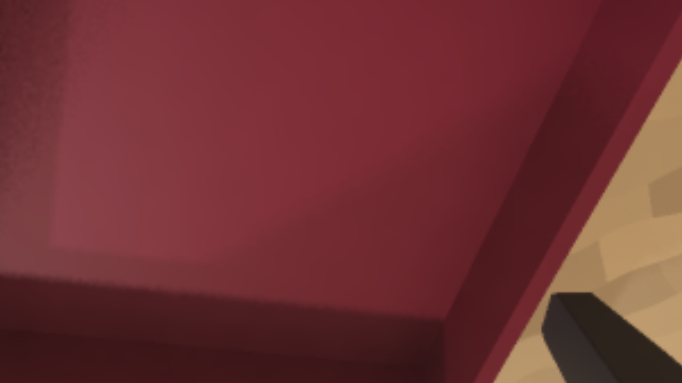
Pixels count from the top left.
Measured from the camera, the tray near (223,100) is 16.8 centimetres away.
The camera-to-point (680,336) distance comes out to 26.5 centimetres.
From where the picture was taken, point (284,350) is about 22.7 centimetres away.
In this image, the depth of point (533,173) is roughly 19.5 centimetres.
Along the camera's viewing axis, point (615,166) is 17.3 centimetres out.
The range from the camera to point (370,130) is 18.3 centimetres.
